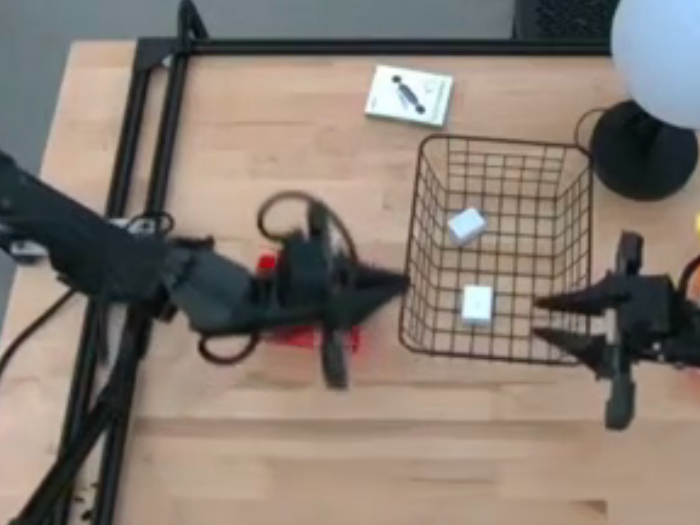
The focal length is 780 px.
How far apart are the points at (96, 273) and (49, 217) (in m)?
0.223
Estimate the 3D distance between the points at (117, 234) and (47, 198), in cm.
6.8
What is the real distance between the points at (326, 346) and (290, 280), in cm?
6.9
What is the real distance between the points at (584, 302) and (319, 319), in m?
0.251
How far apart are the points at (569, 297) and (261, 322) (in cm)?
29.0
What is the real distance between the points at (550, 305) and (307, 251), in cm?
23.2
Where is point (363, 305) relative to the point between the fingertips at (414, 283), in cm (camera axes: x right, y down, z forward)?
-4.7, 1.6, -3.2
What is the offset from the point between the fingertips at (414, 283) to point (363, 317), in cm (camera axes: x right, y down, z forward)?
-5.0, 3.2, -0.8
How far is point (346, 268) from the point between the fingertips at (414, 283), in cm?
7.2
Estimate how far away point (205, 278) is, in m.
0.657
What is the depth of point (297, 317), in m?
0.721
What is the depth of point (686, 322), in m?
0.688
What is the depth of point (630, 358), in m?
0.693
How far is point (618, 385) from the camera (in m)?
0.655
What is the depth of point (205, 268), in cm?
66.0
